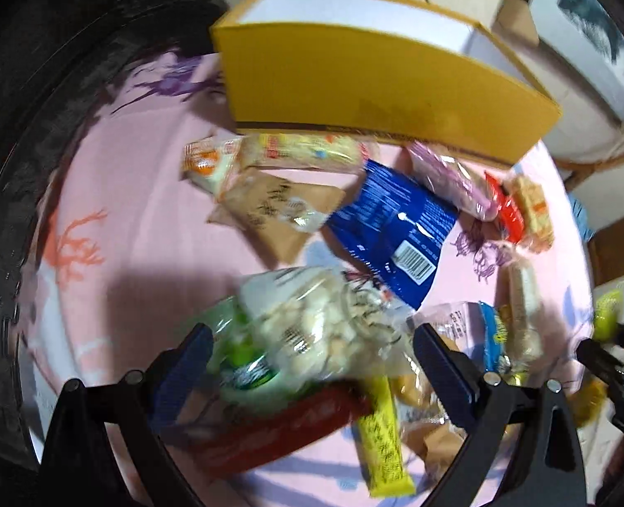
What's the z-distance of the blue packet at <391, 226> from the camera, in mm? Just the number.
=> 159
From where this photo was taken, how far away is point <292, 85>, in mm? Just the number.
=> 172
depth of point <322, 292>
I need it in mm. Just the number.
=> 140
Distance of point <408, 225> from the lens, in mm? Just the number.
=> 156
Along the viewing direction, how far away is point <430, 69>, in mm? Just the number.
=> 138
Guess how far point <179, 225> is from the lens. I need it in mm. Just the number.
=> 196
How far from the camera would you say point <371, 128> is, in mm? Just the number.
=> 212
